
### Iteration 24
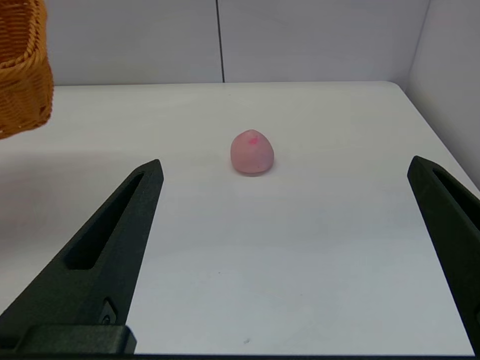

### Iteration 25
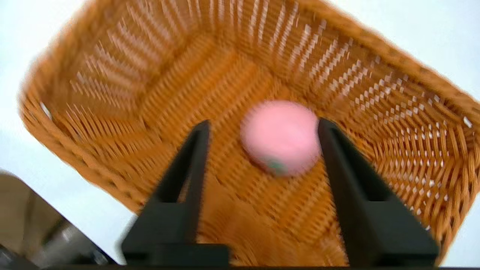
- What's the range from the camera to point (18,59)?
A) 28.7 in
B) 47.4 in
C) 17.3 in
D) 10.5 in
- D
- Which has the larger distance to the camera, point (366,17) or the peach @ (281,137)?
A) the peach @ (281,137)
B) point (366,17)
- B
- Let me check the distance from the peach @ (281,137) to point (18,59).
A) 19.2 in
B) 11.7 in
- B
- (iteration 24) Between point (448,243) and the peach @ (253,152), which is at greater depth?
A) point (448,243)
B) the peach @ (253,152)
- B
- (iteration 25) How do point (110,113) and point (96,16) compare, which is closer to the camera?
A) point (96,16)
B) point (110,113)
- A
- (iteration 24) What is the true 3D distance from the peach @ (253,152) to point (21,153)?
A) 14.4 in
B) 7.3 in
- A
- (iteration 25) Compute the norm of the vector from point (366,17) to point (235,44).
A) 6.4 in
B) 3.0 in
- A
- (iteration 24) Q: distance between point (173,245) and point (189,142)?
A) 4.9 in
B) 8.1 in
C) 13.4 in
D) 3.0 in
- B
